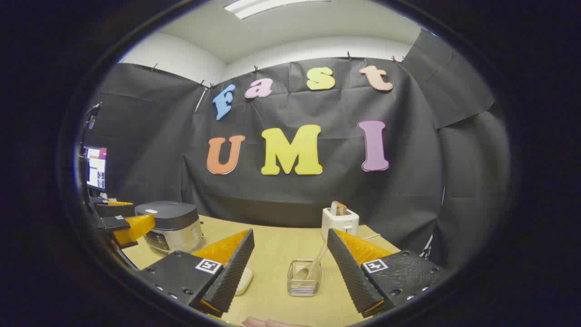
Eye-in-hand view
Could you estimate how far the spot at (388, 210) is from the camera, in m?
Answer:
approx. 0.545 metres
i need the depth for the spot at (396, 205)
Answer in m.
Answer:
approx. 0.529 metres
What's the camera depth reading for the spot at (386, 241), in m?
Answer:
approx. 0.465 metres
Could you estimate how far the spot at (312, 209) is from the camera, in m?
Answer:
approx. 0.634 metres
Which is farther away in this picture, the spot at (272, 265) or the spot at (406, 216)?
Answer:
the spot at (406, 216)
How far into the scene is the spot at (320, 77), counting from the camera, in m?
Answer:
approx. 0.628 metres
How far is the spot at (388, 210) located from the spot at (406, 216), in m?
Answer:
approx. 0.109 metres
